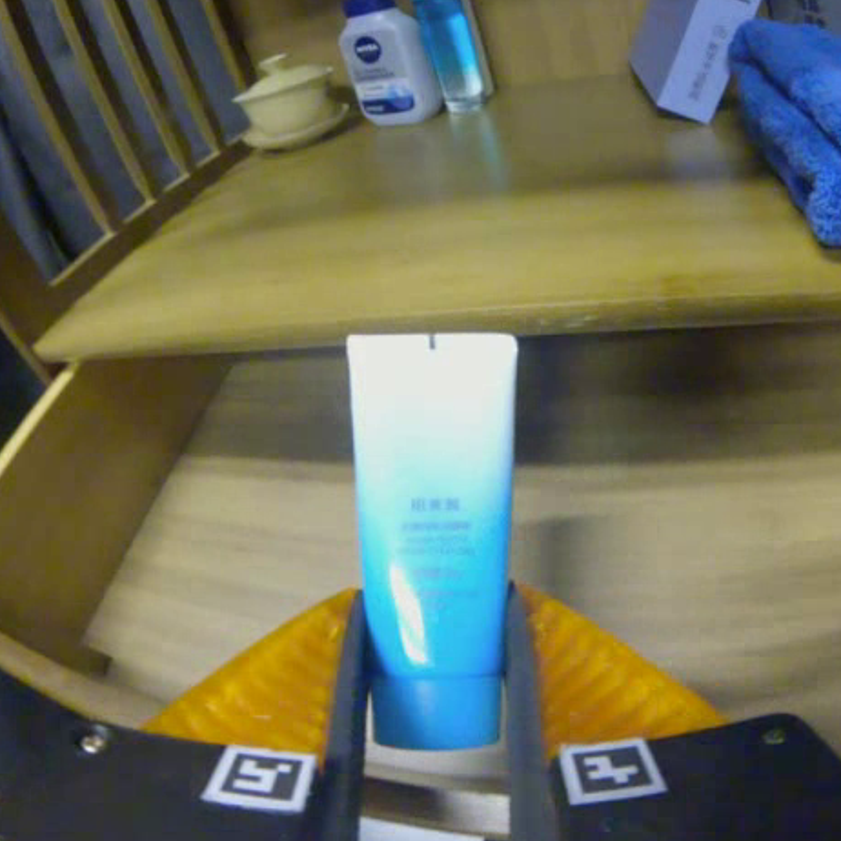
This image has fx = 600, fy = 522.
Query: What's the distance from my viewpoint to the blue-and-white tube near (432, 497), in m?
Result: about 0.123 meters
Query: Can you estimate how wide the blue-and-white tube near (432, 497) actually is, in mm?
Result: about 32 millimeters
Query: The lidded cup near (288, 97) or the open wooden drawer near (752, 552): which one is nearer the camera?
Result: the open wooden drawer
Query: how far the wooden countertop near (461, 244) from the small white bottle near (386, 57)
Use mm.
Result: about 230 millimeters
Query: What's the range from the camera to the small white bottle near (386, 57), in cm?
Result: about 35.3 centimeters
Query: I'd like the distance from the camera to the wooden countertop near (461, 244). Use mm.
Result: about 230 millimeters
